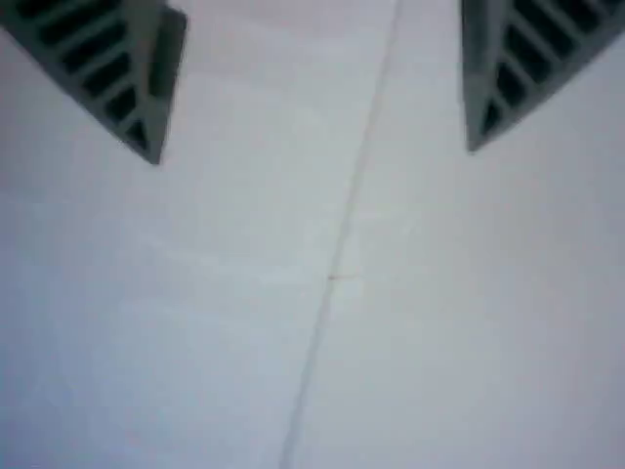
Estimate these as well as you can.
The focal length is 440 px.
Q: When you look at this photo, can you tell me which of the two, the surface at (196,398) or the surface at (620,145), is positioned farther away from the camera that took it?
A. the surface at (620,145) B. the surface at (196,398)
A: A
Q: Judging from the image, how far is the surface at (620,145) from the surface at (196,398)?
A. 12.4 inches B. 2.8 inches C. 5.8 inches D. 1.3 inches
A: A
